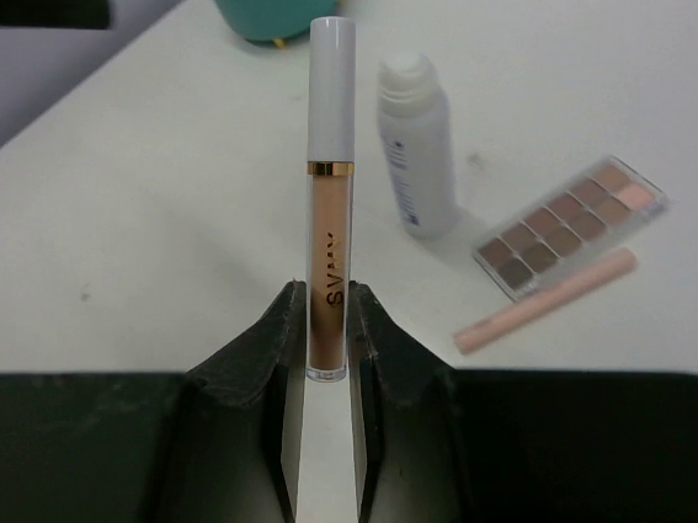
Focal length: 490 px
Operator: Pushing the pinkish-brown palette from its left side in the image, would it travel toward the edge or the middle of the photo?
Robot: the edge
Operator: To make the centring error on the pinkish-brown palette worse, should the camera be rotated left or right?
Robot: left
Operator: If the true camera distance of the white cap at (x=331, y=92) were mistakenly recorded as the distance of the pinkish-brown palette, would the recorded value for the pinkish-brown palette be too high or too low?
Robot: too low
